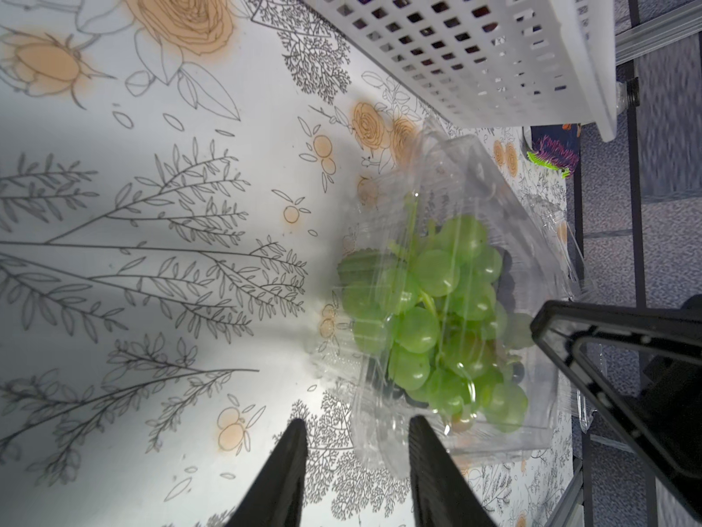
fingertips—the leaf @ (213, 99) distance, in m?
0.130 m
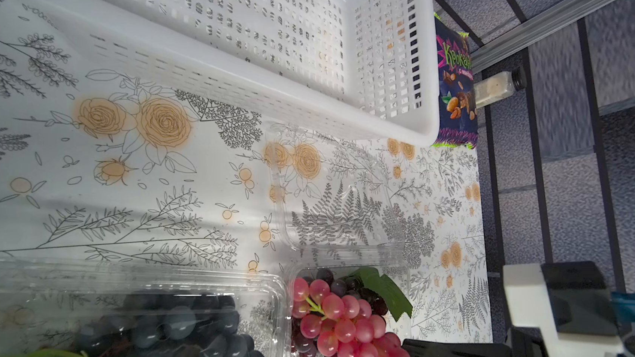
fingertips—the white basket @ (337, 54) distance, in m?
0.351 m
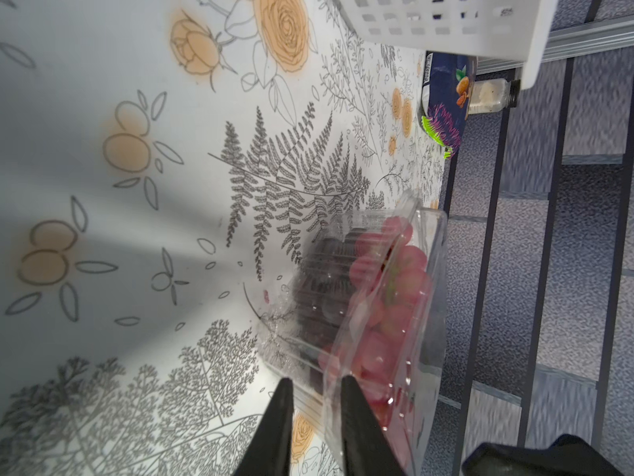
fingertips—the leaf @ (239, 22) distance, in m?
0.138 m
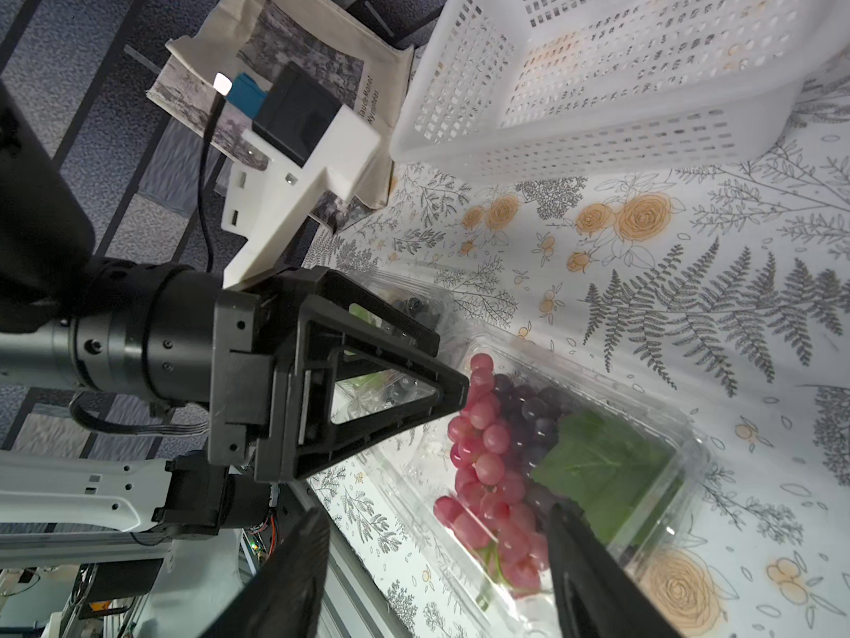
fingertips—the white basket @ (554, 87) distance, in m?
0.435 m
